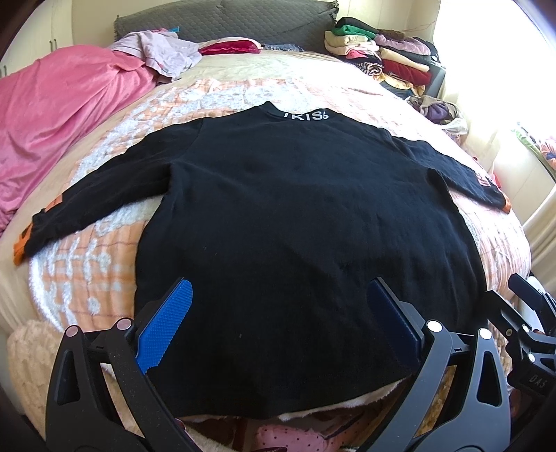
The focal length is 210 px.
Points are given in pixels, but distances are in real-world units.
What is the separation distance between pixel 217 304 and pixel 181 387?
0.271 ft

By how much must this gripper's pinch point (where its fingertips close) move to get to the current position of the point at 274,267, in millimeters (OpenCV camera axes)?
(-2, 3, 45)

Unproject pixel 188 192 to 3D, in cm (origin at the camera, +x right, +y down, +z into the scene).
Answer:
(-9.5, -3.1, 21.3)

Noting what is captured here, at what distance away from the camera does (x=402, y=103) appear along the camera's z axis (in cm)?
64.1

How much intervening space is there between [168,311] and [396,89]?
6.492ft

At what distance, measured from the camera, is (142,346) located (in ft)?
0.190

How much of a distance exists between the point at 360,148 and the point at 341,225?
18.1cm

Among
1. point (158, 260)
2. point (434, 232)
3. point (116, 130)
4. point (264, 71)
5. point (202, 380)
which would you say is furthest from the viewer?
point (264, 71)

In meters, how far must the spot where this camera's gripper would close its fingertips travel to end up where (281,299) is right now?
0.044

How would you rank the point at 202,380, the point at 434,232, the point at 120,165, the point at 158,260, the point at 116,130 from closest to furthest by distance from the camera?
the point at 202,380, the point at 158,260, the point at 434,232, the point at 120,165, the point at 116,130

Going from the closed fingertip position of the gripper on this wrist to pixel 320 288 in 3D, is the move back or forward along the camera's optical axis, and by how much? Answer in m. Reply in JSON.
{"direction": "forward", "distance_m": 0.041}

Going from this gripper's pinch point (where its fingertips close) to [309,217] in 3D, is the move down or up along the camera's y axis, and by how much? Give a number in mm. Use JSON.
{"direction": "up", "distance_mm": 39}

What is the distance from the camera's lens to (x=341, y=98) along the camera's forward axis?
0.534 meters

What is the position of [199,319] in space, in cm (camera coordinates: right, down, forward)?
(-6.1, 7.7, 14.8)

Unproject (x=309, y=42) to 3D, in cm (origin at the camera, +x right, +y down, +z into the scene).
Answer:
(29.4, -167.0, 146.2)

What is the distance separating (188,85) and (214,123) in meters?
0.441

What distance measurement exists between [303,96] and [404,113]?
35.9cm

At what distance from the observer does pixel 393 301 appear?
8.2 centimetres

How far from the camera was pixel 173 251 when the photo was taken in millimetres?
167

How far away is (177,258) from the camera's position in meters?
0.165

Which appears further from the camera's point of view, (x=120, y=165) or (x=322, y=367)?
(x=120, y=165)

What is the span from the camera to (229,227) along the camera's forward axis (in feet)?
0.623

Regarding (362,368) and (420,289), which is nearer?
(362,368)

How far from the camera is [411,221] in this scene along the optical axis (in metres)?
0.223

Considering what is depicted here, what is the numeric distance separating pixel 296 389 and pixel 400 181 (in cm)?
29.2

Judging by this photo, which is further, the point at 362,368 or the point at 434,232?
the point at 434,232

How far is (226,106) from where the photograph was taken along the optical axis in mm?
420
